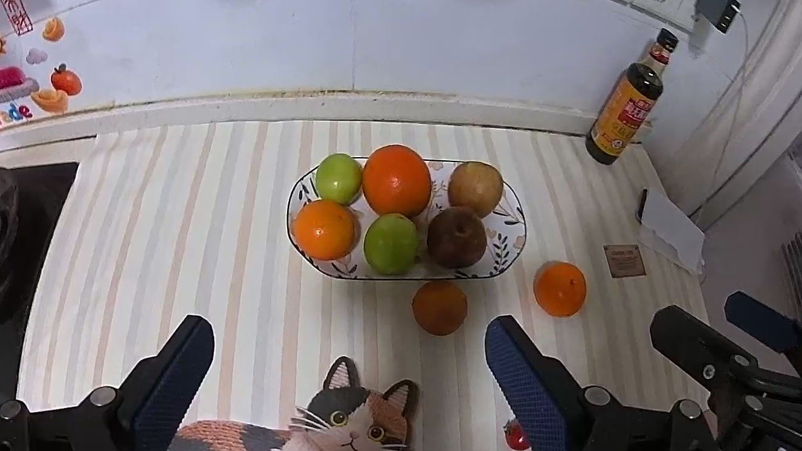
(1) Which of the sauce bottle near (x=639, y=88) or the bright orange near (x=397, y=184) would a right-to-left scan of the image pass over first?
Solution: the sauce bottle
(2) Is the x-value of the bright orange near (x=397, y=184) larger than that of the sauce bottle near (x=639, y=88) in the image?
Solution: no
